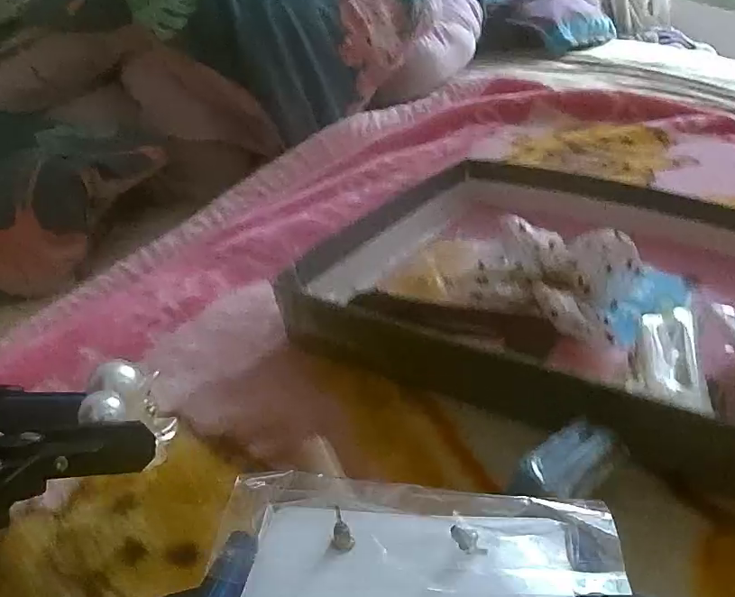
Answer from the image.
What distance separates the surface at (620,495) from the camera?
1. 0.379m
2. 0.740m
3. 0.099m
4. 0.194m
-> 4. 0.194m
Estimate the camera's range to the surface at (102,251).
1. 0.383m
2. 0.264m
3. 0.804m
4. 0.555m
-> 4. 0.555m
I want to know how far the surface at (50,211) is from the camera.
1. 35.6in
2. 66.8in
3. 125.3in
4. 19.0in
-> 4. 19.0in
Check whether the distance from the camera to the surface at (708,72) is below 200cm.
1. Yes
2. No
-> 1. Yes
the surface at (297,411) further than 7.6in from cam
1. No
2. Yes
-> 2. Yes
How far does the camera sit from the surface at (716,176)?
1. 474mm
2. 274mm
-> 1. 474mm
